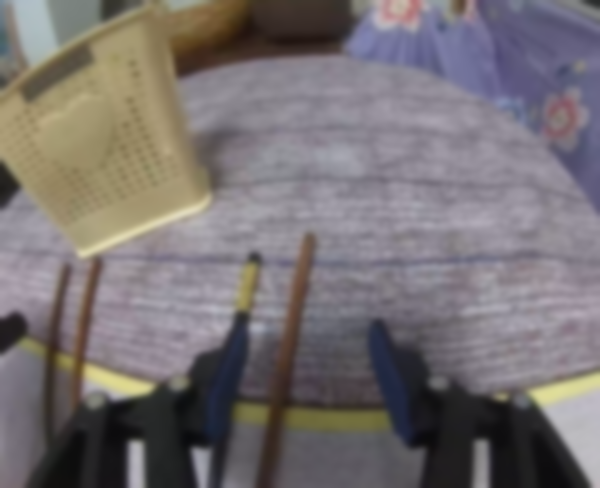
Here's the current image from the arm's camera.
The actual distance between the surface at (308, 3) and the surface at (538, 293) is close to 25.2 inches.
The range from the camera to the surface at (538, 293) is 5.4 inches.
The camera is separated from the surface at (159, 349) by 5.9 inches.
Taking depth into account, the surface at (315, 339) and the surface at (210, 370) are 3.0 inches apart.
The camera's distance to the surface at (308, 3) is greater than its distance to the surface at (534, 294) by 12.8 inches.
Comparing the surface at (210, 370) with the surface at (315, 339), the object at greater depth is the surface at (315, 339).
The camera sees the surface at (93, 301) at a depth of 6.9 inches.
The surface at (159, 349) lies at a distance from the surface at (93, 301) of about 3.0 inches.
